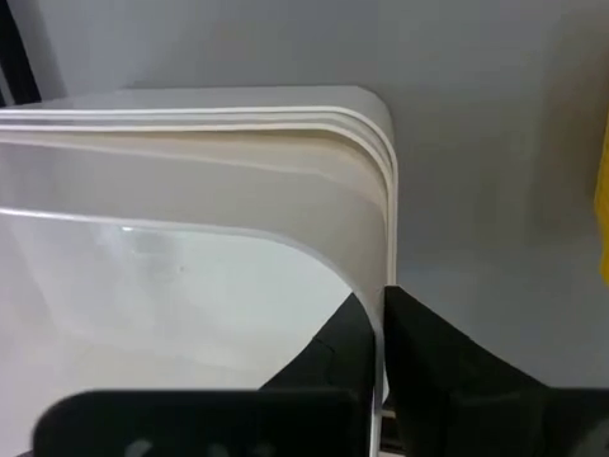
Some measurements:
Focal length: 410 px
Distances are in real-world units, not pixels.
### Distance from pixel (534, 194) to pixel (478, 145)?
about 1.8 in

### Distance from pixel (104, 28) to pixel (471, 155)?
about 9.3 in

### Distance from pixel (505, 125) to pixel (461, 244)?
about 3.1 in

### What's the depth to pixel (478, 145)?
about 9.0 in

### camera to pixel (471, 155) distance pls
about 9.2 in

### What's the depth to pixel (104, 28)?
about 10.3 in

